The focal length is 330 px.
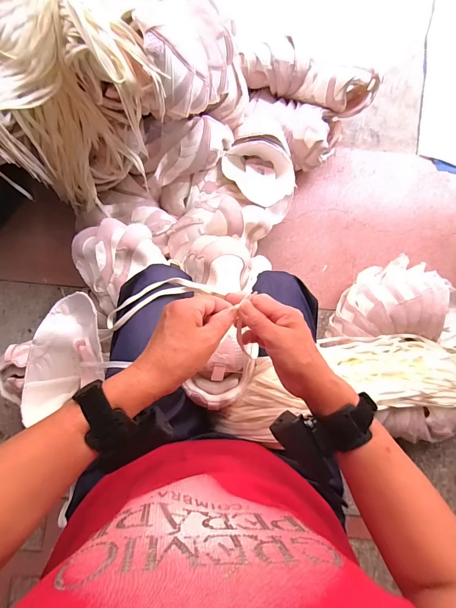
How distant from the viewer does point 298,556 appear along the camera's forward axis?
7.22 inches

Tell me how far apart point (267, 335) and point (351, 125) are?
98.1 cm

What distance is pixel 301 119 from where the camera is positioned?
0.868 metres

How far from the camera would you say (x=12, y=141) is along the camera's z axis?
57.9 centimetres

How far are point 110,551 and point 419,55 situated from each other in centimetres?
152.9

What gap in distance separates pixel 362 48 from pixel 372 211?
57.7cm

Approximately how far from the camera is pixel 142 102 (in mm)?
596

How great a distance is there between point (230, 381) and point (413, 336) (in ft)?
1.870

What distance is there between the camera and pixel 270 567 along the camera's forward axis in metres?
0.173

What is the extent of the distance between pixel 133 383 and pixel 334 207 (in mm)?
874

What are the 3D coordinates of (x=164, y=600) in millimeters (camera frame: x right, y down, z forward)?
(-29, 138, 152)

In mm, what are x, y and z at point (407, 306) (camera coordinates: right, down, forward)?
(417, 6, 763)

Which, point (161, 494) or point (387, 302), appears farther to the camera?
point (387, 302)

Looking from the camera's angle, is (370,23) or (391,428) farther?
(370,23)

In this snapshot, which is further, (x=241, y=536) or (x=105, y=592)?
(x=241, y=536)

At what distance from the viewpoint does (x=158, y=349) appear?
289 mm

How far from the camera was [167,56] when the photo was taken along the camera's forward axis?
0.515 m

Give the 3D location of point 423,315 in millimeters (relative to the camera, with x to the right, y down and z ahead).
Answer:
(462, 28, 775)

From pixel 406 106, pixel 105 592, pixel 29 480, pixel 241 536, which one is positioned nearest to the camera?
pixel 105 592

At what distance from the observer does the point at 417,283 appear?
0.788 meters

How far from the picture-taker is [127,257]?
2.135 feet

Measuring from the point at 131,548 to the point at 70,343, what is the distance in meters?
0.432

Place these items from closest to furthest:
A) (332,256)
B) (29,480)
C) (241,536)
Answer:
1. (241,536)
2. (29,480)
3. (332,256)
